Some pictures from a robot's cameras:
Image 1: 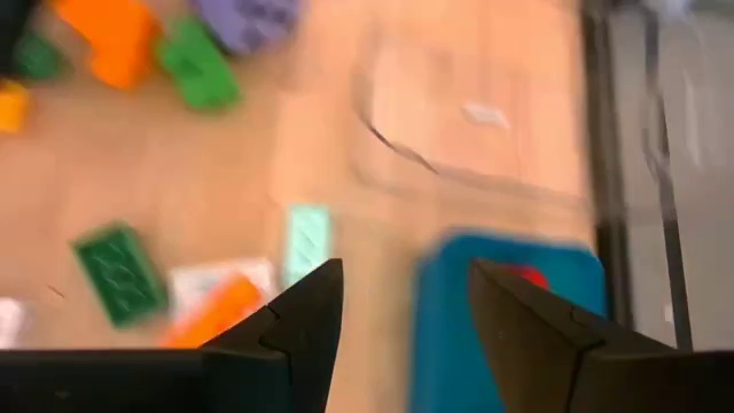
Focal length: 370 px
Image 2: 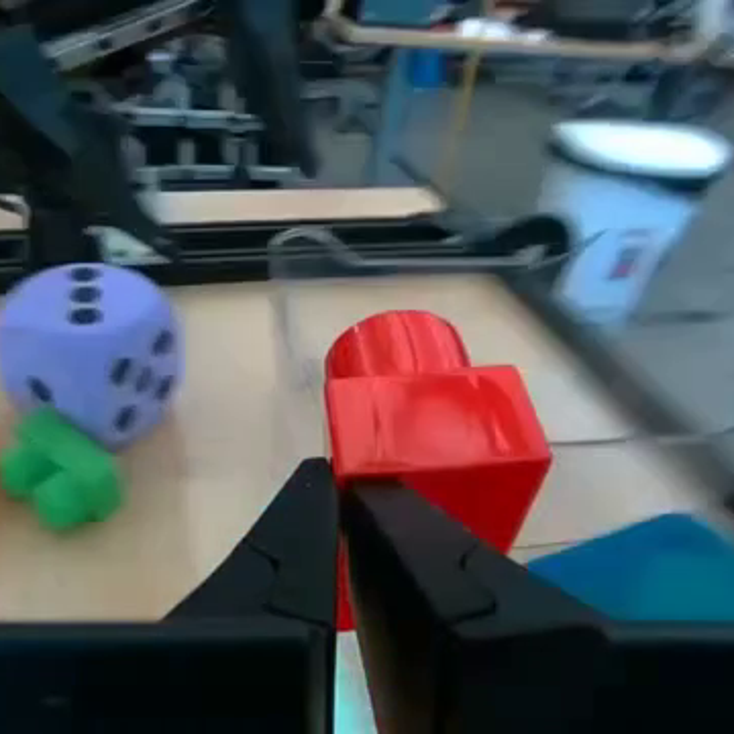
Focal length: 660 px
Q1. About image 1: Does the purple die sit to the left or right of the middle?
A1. left

